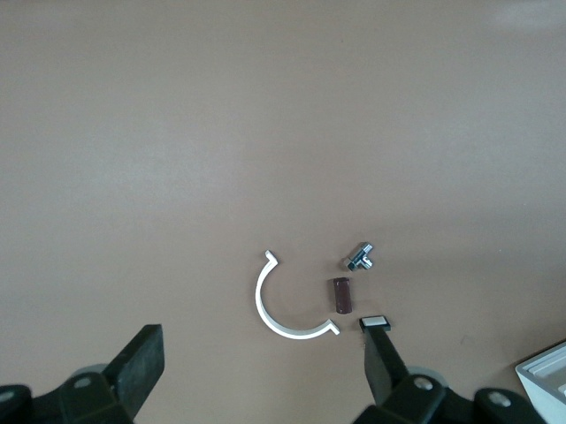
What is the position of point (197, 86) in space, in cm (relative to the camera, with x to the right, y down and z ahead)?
(-15.9, -23.4, 61.6)

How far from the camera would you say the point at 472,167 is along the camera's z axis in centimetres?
63.0

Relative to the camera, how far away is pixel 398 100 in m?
0.62

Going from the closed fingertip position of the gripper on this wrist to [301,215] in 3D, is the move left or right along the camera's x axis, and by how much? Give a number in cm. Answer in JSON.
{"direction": "right", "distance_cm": 3.9}

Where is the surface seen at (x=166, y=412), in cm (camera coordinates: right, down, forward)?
(-23.1, 38.1, 65.8)

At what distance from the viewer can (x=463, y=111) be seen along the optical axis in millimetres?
623

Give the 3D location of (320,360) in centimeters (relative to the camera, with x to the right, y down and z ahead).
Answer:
(6.7, 27.8, 65.3)

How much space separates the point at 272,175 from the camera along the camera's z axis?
62.9 cm

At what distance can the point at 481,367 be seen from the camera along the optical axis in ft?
2.15

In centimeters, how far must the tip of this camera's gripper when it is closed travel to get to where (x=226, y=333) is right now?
52.0

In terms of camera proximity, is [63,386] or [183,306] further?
[183,306]

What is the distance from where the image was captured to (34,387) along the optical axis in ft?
2.15

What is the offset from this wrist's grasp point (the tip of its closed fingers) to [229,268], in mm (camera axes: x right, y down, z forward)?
(-95, 36, 476)

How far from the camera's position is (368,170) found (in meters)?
0.63

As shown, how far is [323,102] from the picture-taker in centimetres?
62.0

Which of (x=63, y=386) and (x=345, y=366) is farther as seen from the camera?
(x=345, y=366)

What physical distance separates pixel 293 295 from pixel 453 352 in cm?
32.8

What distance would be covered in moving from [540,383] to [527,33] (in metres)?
0.62

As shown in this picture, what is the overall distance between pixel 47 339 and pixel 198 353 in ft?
0.95

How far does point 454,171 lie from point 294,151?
0.30 m

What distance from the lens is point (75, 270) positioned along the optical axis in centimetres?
63.9

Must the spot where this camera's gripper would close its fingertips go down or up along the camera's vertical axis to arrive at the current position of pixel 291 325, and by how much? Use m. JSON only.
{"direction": "down", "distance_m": 0.146}

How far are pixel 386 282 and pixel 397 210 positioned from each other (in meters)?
0.14

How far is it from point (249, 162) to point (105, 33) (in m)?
0.35

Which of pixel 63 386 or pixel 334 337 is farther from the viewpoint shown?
pixel 334 337
